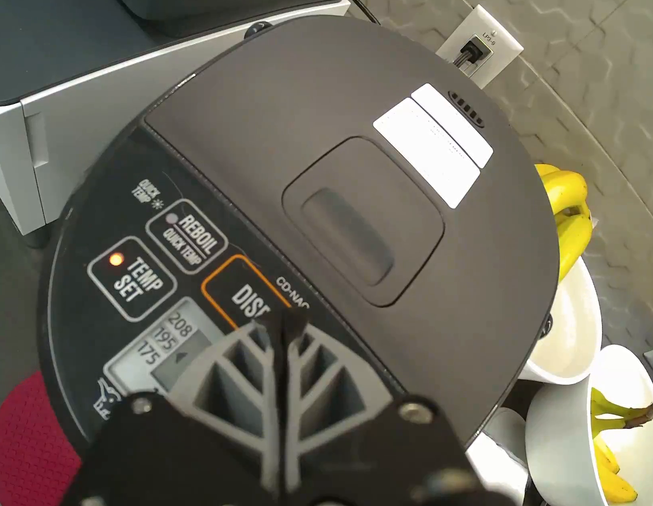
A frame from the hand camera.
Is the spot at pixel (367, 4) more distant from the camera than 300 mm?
yes
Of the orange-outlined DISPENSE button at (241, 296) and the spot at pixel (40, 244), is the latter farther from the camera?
yes
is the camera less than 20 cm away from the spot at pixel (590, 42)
no
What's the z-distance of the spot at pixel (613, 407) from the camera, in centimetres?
38.6
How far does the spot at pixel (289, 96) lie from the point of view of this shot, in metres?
0.160
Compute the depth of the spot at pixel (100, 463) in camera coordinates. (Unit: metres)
0.059
